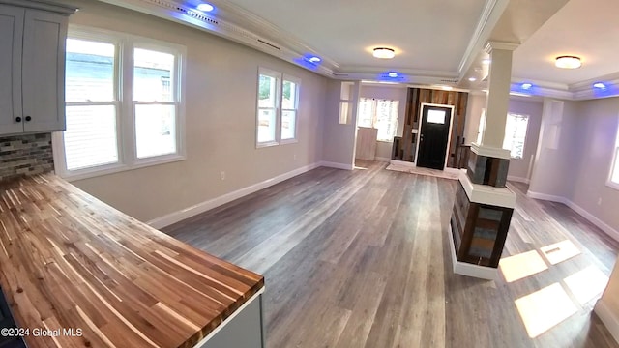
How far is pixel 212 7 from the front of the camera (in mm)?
3365

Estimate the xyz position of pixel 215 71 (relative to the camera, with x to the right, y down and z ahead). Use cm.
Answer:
(-130, -142, 445)

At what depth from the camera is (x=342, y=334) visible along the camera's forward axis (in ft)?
7.50

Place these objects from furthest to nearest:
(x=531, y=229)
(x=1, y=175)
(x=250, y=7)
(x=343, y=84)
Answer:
1. (x=343, y=84)
2. (x=531, y=229)
3. (x=250, y=7)
4. (x=1, y=175)

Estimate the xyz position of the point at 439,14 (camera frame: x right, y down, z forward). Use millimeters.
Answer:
(1353, -1655, 3359)

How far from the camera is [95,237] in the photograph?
55.7 inches

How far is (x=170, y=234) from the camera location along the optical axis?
3750 millimetres

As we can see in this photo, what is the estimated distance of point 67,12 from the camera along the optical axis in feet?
7.14

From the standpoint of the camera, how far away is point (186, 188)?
4.23 meters

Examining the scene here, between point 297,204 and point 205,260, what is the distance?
405 centimetres

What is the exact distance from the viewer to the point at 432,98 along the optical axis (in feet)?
32.3

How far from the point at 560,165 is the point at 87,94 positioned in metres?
8.38

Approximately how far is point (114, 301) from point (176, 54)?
352 centimetres

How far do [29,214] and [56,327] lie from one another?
110cm

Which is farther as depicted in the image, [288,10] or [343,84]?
[343,84]

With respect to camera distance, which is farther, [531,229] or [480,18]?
[531,229]

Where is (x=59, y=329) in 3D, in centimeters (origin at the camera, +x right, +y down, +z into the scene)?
(-66, 41, 85)

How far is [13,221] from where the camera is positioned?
1541 mm

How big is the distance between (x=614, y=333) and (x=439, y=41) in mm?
3692

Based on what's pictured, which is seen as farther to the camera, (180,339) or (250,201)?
(250,201)

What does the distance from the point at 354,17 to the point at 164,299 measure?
3.58 metres

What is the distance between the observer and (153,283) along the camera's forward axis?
1082mm

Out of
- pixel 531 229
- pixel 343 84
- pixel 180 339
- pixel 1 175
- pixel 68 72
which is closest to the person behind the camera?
pixel 180 339
